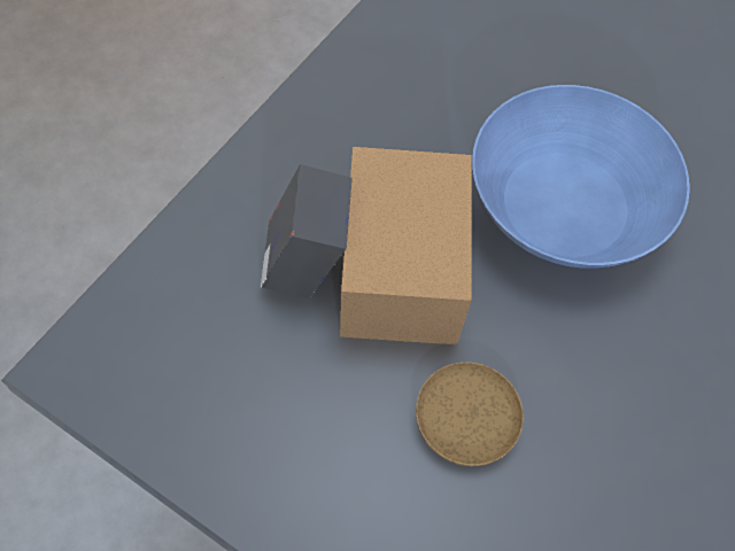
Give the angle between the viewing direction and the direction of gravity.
28°
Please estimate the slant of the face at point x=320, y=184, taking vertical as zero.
72°
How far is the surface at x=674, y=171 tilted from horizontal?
67°
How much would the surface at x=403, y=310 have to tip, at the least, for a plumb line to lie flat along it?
0°
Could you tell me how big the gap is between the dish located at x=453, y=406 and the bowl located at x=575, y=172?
9 cm
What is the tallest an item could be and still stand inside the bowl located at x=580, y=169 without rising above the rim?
5 cm
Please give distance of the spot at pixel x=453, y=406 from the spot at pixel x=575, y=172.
25 cm
